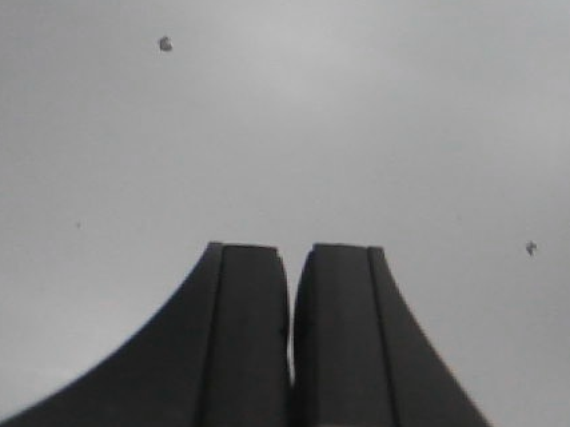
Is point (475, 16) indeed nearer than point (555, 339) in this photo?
No

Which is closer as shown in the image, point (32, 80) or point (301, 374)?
point (301, 374)

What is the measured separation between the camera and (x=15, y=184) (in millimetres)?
1110

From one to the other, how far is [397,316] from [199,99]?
124.2 cm

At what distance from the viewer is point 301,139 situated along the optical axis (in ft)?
4.208

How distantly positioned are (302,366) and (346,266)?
0.022 m

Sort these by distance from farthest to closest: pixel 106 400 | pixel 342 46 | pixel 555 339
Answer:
1. pixel 342 46
2. pixel 555 339
3. pixel 106 400

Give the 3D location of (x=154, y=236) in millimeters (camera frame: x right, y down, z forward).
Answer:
(-218, 38, 1103)

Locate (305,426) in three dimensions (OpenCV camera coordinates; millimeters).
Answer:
(2, 24, 77)

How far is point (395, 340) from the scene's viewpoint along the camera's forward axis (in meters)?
0.090

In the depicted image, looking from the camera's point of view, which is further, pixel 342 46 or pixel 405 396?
pixel 342 46

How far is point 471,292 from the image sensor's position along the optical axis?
1.089m

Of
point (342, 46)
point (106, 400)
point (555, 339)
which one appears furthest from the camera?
point (342, 46)

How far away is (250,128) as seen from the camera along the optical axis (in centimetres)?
128.3

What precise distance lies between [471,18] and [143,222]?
89.7cm

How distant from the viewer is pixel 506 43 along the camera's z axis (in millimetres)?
1484

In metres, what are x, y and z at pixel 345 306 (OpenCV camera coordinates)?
(0.008, 0.013, 0.095)

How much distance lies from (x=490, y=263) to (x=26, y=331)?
752 millimetres

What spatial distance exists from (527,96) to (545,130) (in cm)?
9.2

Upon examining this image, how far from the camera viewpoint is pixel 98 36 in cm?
125.5

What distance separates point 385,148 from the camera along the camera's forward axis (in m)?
1.295

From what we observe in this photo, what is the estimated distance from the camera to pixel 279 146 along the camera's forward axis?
1.269 metres

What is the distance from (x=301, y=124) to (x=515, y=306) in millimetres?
519
